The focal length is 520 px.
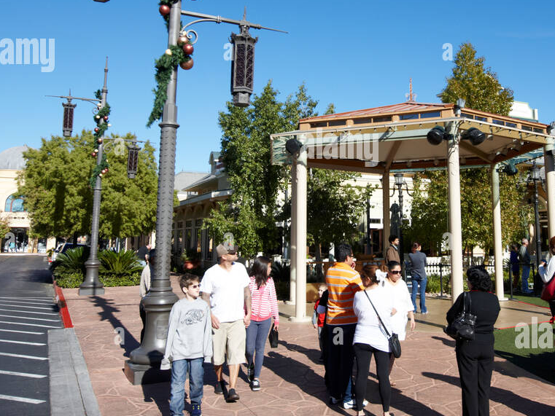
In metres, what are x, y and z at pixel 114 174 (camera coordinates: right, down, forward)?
(-8.25, -1.76, 27.67)

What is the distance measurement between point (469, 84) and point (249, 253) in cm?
1111

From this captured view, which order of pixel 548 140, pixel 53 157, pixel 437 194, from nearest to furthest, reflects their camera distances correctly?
1. pixel 548 140
2. pixel 437 194
3. pixel 53 157

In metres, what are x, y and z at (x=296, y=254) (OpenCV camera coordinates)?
(0.48, 1.12, 12.64)

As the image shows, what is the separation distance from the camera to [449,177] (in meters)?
11.3

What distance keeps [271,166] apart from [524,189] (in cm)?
1170

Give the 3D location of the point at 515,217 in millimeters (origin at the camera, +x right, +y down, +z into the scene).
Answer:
(9334, 385, 19410)

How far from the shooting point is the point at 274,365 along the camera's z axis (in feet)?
27.8

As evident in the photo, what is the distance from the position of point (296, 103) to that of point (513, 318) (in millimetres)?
12687

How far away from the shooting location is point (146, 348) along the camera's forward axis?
301 inches

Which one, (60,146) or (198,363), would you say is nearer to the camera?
(198,363)

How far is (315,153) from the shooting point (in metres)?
14.7

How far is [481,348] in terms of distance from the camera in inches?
190

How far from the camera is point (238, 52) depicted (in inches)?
334

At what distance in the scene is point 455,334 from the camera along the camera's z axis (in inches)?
191

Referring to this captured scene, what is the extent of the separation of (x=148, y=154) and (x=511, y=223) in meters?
21.4

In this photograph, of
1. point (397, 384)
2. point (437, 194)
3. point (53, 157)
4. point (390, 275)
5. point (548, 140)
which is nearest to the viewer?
point (390, 275)

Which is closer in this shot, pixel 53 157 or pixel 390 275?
pixel 390 275

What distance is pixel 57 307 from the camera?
17.0 meters

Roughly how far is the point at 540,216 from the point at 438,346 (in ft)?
72.4

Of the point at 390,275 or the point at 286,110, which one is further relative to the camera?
the point at 286,110

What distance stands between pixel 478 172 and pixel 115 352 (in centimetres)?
1538

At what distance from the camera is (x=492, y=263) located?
74.0 feet
